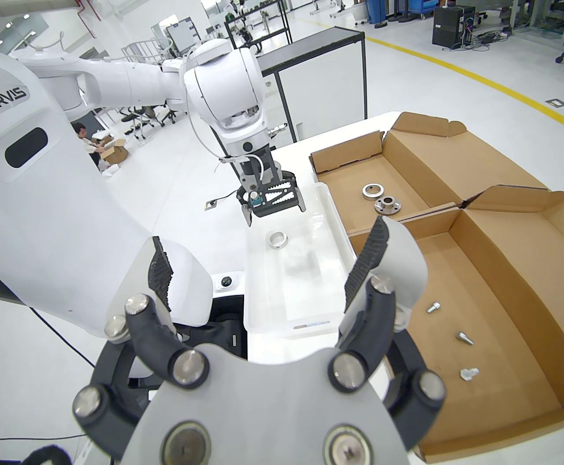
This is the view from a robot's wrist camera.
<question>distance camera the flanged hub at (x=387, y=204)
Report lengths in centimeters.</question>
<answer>The depth is 47.3 centimetres.</answer>
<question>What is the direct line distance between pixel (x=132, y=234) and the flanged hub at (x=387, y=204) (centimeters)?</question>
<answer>Somewhere around 54.1 centimetres.</answer>
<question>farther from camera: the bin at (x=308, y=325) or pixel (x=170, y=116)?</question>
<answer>Farther: pixel (x=170, y=116)</answer>
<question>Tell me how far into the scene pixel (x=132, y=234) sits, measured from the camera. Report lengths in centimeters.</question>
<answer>About 40.8 centimetres from the camera.</answer>
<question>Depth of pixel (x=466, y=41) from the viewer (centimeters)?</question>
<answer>Roughly 251.0 centimetres.</answer>
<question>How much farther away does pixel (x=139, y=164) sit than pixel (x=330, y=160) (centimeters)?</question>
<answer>296.4 centimetres farther.</answer>
